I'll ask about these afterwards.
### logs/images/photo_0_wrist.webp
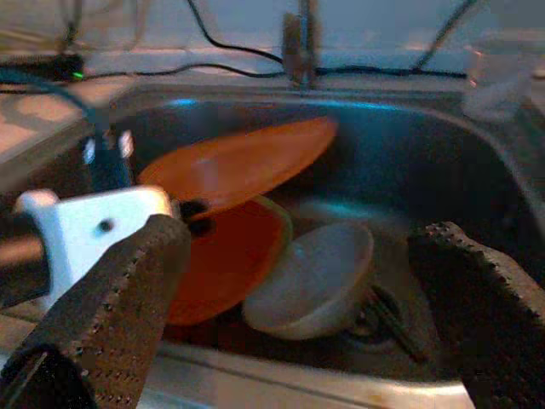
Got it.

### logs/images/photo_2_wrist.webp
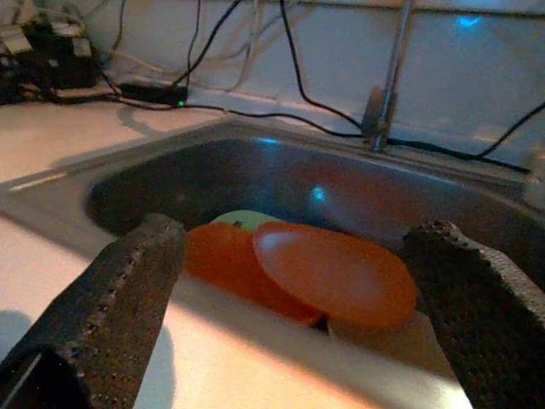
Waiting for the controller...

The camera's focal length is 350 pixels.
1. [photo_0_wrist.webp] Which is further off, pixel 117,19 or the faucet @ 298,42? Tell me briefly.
Looks like pixel 117,19.
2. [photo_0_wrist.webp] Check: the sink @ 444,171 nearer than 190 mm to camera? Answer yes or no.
no
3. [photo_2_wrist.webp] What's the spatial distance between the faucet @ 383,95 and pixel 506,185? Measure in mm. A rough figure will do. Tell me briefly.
Roughly 202 mm.
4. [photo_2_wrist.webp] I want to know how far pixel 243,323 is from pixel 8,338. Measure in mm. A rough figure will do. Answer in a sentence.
I get 123 mm.
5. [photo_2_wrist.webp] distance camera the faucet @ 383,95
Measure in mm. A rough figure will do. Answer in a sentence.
It's roughly 492 mm from the lens.
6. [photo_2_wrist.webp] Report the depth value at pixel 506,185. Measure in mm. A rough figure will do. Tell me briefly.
About 442 mm from the camera.
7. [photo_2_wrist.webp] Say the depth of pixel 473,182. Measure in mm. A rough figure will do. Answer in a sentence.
That's 446 mm.
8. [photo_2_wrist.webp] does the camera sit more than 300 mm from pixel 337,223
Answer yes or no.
yes
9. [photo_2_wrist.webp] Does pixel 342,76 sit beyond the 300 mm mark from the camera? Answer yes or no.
yes
